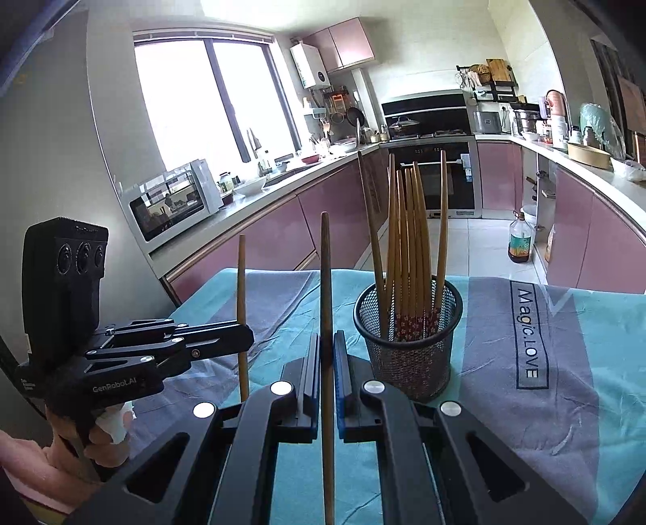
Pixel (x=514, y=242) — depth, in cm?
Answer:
132.9 cm
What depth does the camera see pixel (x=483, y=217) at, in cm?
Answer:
199.5 cm
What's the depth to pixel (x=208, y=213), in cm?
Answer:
91.7 cm
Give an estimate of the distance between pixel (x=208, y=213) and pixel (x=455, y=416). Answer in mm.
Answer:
1052 mm
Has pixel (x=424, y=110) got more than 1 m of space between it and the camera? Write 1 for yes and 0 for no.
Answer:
1
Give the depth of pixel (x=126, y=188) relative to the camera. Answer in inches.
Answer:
36.7 in
